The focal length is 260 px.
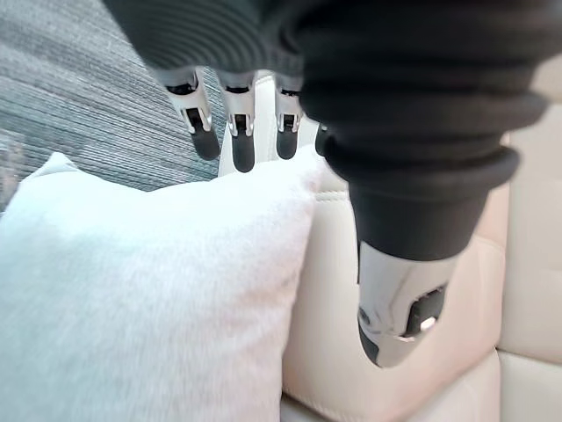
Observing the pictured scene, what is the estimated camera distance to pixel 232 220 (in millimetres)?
182

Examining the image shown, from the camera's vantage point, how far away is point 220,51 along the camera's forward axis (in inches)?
2.75

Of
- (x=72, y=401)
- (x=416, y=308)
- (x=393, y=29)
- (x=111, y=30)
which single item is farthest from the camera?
(x=111, y=30)

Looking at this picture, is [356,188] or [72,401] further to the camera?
[72,401]

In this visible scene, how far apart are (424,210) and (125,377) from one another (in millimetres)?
163

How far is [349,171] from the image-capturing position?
0.209ft

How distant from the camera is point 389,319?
89mm

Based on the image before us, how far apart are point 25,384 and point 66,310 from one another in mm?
43

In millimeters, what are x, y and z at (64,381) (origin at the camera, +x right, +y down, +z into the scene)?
(-119, 88, 140)

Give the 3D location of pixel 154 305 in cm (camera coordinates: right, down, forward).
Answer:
(-7.4, 4.9, 14.8)

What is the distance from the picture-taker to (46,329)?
0.506 feet

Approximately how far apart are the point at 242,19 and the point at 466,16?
0.043 m

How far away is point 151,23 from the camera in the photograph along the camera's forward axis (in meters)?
0.067

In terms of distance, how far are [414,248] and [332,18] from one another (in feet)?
0.173

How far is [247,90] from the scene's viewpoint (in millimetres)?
134

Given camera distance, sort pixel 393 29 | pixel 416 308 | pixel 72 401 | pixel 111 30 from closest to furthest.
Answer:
pixel 393 29
pixel 416 308
pixel 72 401
pixel 111 30

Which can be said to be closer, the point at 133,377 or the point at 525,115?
the point at 525,115

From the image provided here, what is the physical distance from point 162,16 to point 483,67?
0.231 feet

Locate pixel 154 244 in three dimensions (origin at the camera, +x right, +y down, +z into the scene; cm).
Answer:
(-8.4, 1.7, 16.6)

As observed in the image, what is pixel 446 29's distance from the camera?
0.045 meters

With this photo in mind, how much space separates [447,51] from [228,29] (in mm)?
47

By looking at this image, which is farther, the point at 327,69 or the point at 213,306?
the point at 213,306

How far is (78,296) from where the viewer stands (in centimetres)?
15.8
